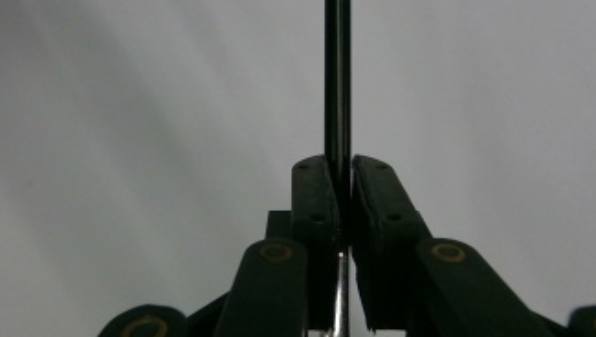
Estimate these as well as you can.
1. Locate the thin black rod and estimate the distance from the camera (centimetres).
<336, 55>, 9 cm
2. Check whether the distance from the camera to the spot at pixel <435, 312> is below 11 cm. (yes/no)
Yes.
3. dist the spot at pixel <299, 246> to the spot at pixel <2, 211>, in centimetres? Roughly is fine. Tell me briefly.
About 23 cm apart.
